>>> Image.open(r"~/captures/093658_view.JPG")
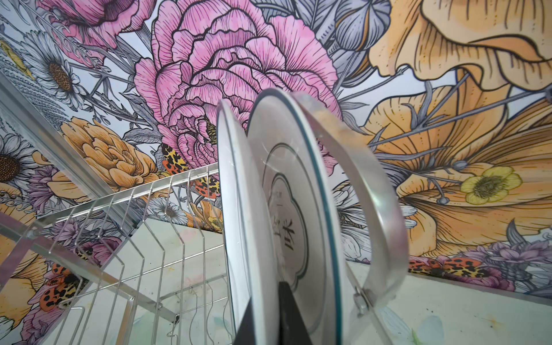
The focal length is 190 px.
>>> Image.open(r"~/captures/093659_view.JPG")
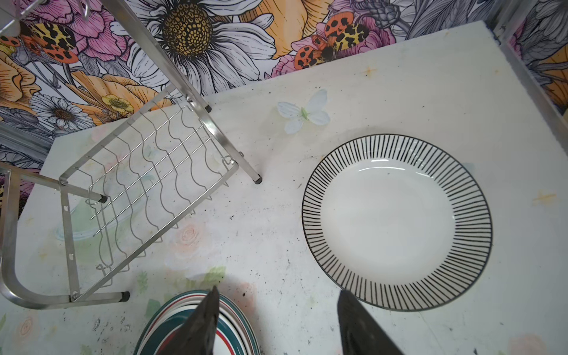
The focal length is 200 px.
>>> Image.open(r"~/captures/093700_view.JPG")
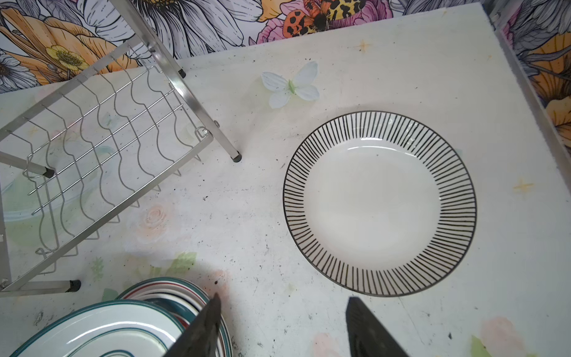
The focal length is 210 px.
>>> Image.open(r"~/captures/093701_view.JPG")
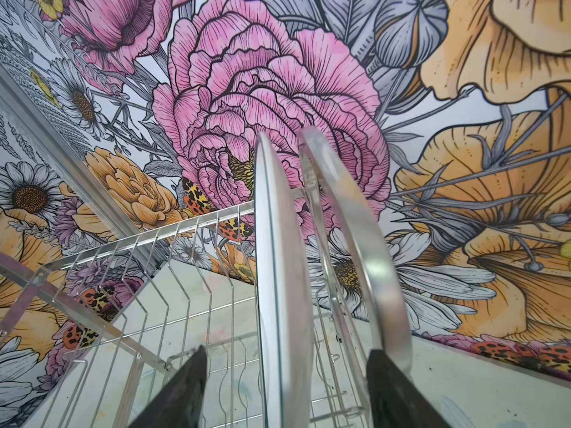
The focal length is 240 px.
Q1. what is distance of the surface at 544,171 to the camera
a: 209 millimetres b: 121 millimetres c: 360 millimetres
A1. a: 209 millimetres

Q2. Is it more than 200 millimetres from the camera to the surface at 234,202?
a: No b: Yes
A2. b: Yes

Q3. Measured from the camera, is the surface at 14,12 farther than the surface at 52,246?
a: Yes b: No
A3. b: No

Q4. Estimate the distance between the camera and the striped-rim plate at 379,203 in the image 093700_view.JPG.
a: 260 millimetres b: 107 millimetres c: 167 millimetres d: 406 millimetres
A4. a: 260 millimetres

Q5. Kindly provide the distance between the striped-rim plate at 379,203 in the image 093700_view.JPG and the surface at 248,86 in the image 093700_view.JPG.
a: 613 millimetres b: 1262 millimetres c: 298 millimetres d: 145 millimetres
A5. c: 298 millimetres

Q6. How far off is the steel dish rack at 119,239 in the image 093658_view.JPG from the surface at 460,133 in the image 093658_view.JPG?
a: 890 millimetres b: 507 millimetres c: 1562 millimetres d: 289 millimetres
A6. a: 890 millimetres

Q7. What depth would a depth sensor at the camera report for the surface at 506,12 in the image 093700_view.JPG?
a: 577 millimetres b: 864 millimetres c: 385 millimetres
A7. c: 385 millimetres

